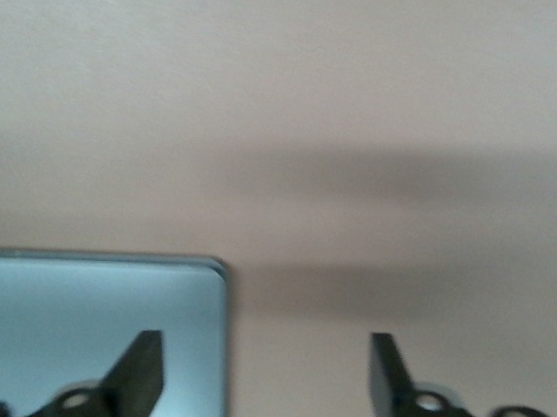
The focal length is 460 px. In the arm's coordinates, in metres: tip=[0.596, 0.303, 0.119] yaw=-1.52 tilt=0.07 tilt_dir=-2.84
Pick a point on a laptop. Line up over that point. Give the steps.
Laptop: at (62, 338)
Going straight down, the gripper lands at: (277, 244)
Error right in the picture ~ -0.135 m
Error up in the picture ~ -0.057 m
Picture right, in the arm's axes = (cos(yaw), sin(yaw)) = (cos(-1.52), sin(-1.52)) = (0.051, -0.999)
Picture up, in the arm's axes = (-sin(yaw), cos(yaw)) = (0.999, 0.051)
Move = error right * picture right + error up * picture up = -0.135 * (0.051, -0.999) + (-0.057) * (0.999, 0.051) = (-0.064, 0.132) m
New position = tip + move = (0.596, 0.303) + (-0.064, 0.132) = (0.532, 0.435) m
Length of the move = sqrt((-0.064)**2 + 0.132**2) = 0.147 m
Lined up already (within 0.02 m)? 0.147 >= 0.02, so no
